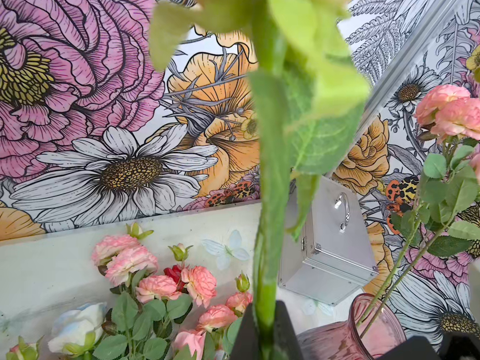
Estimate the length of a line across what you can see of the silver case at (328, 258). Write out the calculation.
Real size ≈ 24.6 cm
Opposite edges: (305, 296), (359, 209)
Size in the image = √((359 − 305)² + (296 − 209)²) = 102 px
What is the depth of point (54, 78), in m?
0.303
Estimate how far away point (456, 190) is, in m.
0.327
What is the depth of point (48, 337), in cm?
32.9
